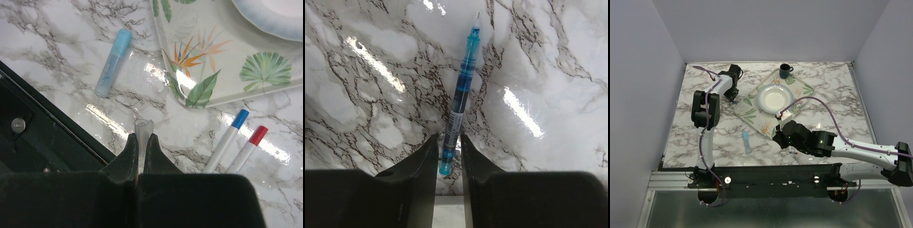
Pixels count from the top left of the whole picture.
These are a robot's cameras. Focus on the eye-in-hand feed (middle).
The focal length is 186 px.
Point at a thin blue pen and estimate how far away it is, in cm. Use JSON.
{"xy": [463, 83], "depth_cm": 12.4}
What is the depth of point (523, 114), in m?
0.14
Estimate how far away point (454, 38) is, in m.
0.12
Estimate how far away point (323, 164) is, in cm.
16.1
